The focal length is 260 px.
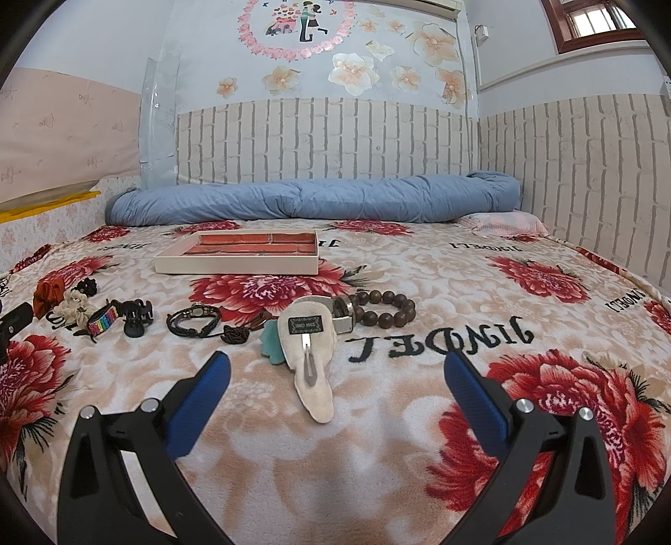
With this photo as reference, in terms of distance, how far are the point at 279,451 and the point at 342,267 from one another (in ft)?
1.302

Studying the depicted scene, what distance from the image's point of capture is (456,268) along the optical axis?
19.81 inches

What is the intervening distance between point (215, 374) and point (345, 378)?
0.149m

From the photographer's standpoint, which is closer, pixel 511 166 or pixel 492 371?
pixel 492 371

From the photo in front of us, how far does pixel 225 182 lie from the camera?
1.322 meters

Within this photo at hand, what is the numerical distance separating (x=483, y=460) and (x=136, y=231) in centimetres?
129.3

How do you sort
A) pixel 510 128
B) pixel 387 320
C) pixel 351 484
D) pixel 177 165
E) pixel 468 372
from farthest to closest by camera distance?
pixel 177 165
pixel 510 128
pixel 387 320
pixel 351 484
pixel 468 372

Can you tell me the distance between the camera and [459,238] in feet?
2.595

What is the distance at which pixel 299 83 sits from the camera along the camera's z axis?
1.144 metres

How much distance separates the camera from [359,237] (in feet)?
2.307

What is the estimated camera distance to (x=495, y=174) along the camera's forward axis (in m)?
1.033

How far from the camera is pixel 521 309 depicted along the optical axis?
0.332 m

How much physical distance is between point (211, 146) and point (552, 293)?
1639mm

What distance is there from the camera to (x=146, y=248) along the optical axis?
0.591 metres

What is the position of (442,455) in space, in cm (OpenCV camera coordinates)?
(7.1, 12.0, 13.1)

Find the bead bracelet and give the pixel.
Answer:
[386,310]

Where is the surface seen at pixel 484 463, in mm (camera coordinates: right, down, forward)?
(99, 126, 117)

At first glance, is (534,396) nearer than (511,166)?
Yes
